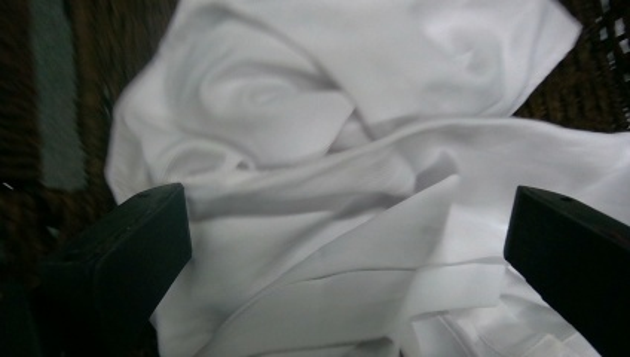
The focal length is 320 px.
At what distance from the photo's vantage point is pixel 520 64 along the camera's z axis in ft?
0.49

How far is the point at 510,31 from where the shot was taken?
0.479 feet

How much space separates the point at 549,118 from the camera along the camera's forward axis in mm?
179

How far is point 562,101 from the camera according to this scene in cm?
18.1

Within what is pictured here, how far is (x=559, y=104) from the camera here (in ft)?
0.59

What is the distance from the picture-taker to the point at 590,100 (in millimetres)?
180

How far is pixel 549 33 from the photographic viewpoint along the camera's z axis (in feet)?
0.51
